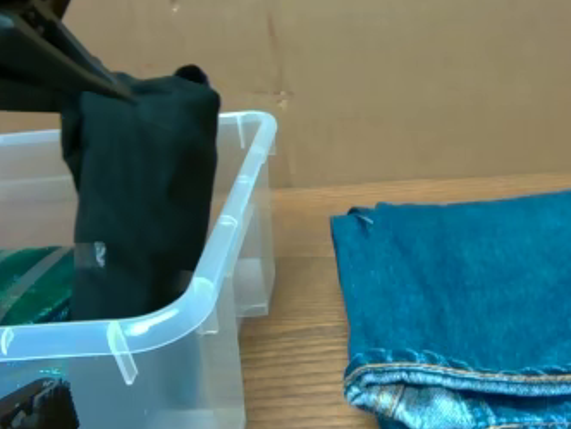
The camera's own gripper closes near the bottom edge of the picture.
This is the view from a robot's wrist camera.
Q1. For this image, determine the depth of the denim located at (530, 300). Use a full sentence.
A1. The depth of the denim is 33.6 centimeters.

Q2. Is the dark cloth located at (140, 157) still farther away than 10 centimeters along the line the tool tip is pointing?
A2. yes

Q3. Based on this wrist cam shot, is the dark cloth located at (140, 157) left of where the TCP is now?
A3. yes

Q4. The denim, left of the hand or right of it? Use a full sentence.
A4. Relative to the end effector, the denim falls on the right.

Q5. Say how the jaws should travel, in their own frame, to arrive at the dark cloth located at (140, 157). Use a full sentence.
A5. The fingertips will meet the dark cloth located at (140, 157) after a gripper-frame move of 10.6 centimeters left, 3.1 centimeters down and 21.4 centimeters forward.

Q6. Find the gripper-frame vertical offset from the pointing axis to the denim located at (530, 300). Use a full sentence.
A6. For the arm to point straight at the denim located at (530, 300), its up/down shift in gripper coordinates is 12.0 centimeters down.

